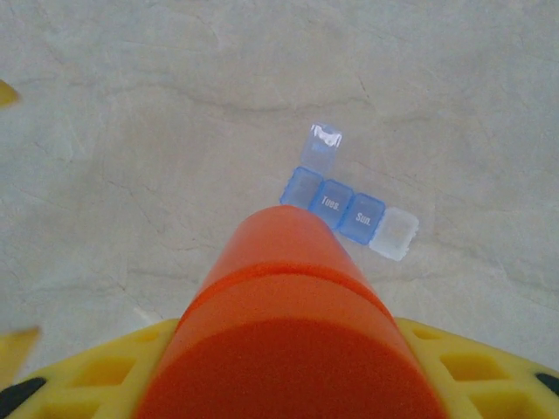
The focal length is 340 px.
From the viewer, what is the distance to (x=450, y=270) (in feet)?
0.949

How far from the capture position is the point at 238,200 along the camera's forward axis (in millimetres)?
334

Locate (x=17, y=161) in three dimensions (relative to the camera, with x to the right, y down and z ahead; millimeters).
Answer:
(-298, -56, 392)

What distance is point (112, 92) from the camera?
1.249ft

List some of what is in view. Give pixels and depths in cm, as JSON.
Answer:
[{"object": "blue box", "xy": [336, 208], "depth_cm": 29.3}, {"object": "bottle", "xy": [288, 340], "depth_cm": 5.1}]

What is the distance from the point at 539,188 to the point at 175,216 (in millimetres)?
329

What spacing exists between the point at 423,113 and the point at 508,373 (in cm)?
29.1

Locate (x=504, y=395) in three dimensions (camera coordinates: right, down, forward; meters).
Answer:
(0.039, 0.031, 0.057)

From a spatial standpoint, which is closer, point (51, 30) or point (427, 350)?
point (427, 350)

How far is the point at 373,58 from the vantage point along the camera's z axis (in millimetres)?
329

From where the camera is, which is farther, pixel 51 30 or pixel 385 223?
pixel 51 30

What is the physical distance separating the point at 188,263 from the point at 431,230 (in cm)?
22.6

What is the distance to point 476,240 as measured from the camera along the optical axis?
0.289 metres

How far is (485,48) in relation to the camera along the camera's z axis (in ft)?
1.017

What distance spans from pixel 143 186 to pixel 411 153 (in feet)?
0.873

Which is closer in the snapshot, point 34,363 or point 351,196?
point 351,196

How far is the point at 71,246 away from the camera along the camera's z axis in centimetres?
36.3

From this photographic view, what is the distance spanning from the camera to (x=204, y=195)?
34.2 cm
